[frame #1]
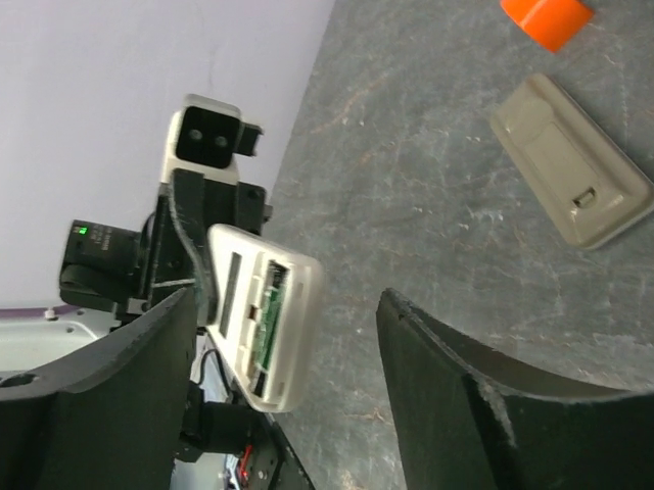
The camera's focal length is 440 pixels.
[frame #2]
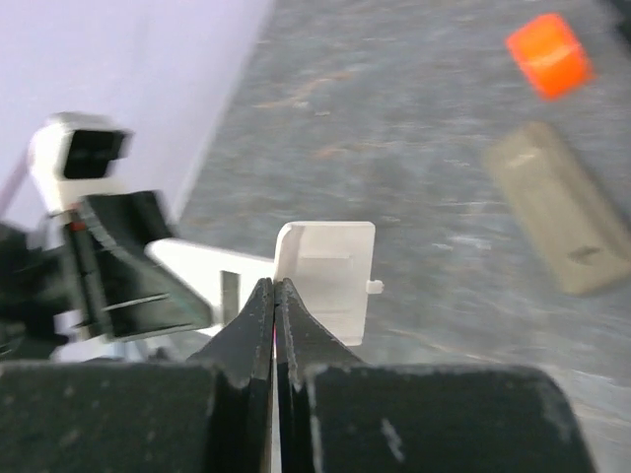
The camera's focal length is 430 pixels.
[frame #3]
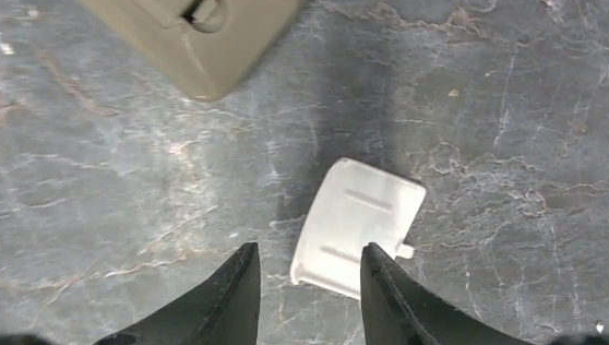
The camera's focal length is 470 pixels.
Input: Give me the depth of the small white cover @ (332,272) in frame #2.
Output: 15.1 centimetres.
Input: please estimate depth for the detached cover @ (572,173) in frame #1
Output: 26.6 centimetres.
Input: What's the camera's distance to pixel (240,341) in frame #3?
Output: 10.4 centimetres.
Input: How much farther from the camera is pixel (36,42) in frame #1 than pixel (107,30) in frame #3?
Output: 47.2 centimetres.
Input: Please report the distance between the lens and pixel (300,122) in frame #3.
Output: 15.9 centimetres.
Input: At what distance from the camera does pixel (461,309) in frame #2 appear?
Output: 34.7 centimetres.
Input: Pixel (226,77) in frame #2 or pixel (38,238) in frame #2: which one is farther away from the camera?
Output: Pixel (226,77) in frame #2.
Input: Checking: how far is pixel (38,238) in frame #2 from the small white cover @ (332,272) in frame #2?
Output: 28.1 centimetres.
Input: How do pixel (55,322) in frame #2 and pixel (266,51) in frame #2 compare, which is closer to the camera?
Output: Pixel (55,322) in frame #2.
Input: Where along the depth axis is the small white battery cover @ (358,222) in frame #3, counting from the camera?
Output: 16.7 centimetres.
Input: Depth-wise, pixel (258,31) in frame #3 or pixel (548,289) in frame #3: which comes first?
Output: Pixel (258,31) in frame #3.
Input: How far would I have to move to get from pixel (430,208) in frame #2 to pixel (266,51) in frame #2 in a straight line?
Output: 39.9 centimetres.
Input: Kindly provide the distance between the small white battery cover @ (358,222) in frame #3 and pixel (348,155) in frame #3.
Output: 2.5 centimetres.
